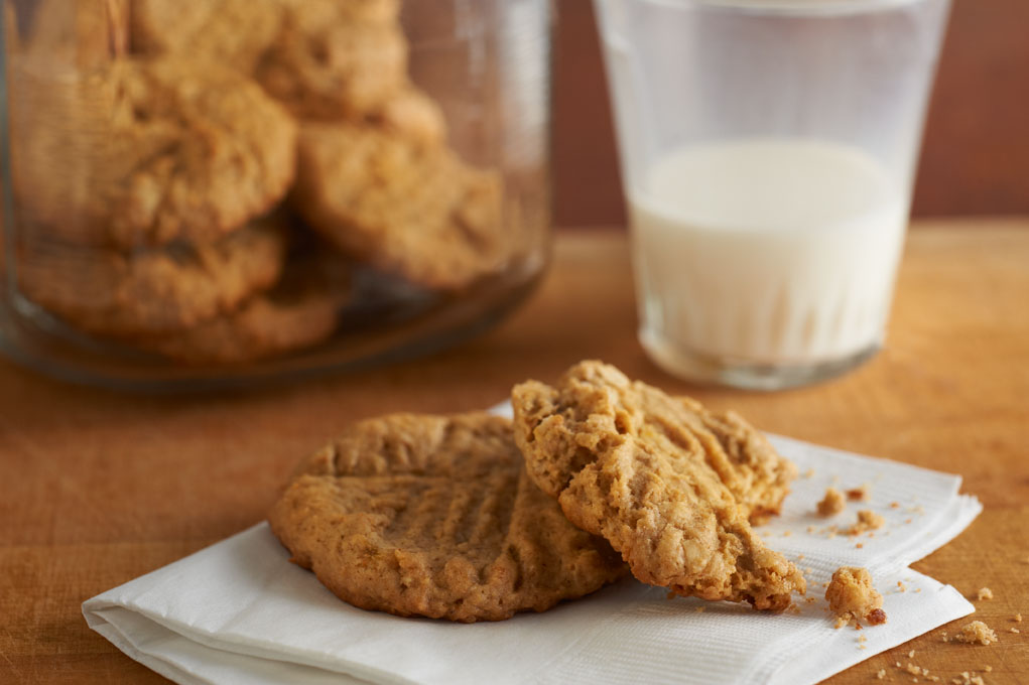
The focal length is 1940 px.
Depth of the stack of cookie near x=540, y=505 from the viewer?
38.1 centimeters.
I need the actual distance from the white paper napkin near x=564, y=641 to the stack of cookie near x=540, y=505, not the on-screen one.
3.1 centimeters.
What's the physical length of the cookie near x=435, y=522?
6.8 centimeters.
Do you think the cookie near x=435, y=522 or the milk in glass near x=765, y=251 is closer to the camera?
The cookie.
Find the true width of the milk in glass near x=765, y=251.
6.7 centimeters.
Need the stack of cookie near x=540, y=505's length.
10.1 centimeters.
